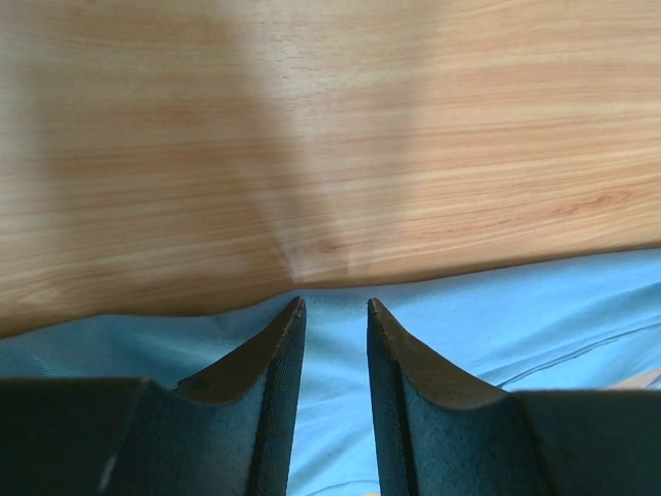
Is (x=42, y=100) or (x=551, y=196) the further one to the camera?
(x=551, y=196)

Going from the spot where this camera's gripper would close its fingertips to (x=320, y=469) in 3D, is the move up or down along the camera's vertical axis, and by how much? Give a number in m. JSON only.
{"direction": "down", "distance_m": 0.124}

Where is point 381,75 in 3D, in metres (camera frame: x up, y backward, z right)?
(0.047, -0.107, 0.012)

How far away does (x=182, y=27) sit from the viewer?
8.3 centimetres

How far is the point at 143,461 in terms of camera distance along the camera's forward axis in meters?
0.033

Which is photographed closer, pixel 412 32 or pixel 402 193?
pixel 412 32

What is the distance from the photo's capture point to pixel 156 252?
4.59 inches

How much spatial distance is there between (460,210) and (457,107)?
45mm

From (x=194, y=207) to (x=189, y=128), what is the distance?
23mm

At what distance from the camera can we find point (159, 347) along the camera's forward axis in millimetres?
136

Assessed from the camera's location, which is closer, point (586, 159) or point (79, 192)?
point (79, 192)

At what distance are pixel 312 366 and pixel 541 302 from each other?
0.138 m

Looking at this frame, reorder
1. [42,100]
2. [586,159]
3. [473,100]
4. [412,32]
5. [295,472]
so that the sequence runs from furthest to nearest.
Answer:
[295,472]
[586,159]
[473,100]
[412,32]
[42,100]

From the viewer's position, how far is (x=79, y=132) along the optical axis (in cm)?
8.8

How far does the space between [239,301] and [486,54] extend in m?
0.112

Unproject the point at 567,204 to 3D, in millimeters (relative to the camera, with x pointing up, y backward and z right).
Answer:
(22, -186, 107)

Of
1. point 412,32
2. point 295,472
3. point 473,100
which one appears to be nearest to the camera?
point 412,32

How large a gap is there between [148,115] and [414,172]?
0.082 m

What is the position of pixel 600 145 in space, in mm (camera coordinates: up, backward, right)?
(44, -166, 110)

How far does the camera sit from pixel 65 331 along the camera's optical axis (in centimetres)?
11.9

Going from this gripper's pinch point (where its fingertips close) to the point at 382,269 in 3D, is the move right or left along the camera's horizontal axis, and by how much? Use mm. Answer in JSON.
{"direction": "right", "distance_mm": 19}

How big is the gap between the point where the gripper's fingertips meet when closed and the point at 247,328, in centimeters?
3.3

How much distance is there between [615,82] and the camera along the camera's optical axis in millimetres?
144

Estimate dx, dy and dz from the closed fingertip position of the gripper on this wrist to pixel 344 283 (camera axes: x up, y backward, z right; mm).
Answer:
(8, -11, 4)

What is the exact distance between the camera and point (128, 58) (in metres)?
0.083

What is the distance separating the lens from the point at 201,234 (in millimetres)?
119
